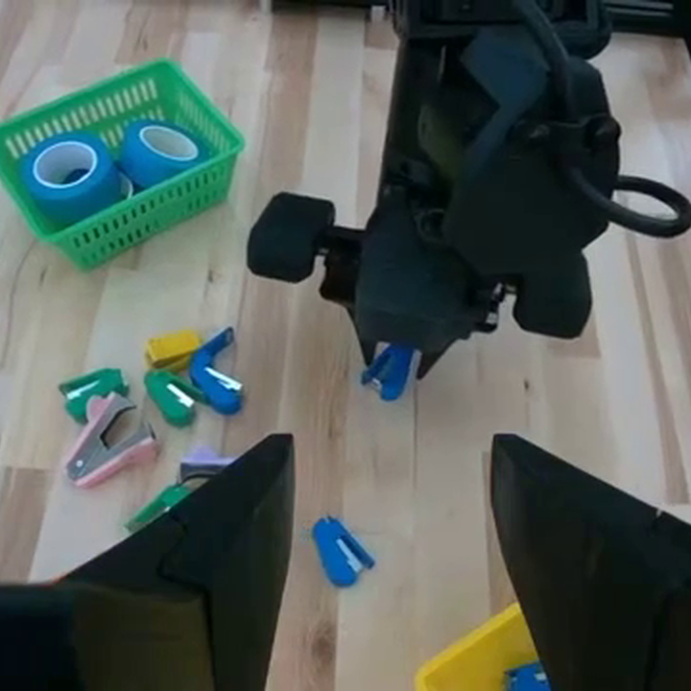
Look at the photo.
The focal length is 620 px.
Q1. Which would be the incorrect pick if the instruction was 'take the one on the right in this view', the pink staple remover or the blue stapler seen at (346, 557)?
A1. The pink staple remover.

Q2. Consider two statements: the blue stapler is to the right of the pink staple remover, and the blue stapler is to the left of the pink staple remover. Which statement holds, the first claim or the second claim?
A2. The first claim.

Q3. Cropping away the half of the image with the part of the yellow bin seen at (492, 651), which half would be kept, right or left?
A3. Left.

